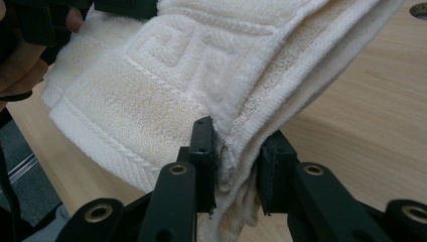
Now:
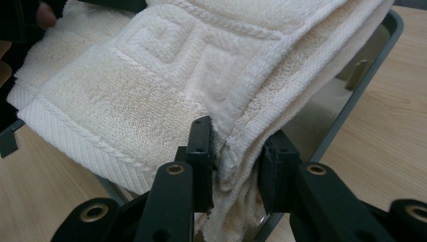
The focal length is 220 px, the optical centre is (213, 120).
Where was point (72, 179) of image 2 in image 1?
hidden
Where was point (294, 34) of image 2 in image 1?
moved
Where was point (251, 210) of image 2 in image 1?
moved
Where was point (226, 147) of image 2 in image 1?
moved
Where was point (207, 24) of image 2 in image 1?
moved
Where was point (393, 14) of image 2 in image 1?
out of view
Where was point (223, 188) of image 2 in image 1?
moved
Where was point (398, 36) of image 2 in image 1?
out of view
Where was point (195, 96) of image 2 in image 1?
moved
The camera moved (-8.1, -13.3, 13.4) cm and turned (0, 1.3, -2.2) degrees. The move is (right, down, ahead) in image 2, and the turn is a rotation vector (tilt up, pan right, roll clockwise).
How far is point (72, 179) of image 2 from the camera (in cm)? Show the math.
In image 1: hidden, so can't triangulate
Estimated depth ≈ 24.9 cm
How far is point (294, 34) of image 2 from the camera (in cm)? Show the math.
In image 1: it moved, so can't triangulate
Estimated depth ≈ 7.6 cm
